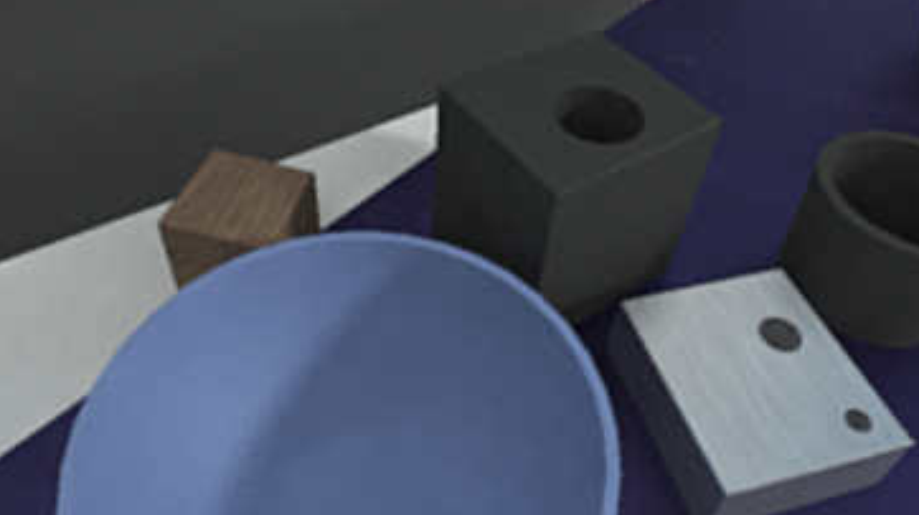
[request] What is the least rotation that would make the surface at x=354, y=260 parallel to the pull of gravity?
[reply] 10°
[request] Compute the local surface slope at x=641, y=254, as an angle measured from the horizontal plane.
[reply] 90°
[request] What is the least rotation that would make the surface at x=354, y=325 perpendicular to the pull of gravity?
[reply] 57°
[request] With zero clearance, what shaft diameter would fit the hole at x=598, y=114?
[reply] 3 centimeters
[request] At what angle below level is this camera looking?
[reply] 48°
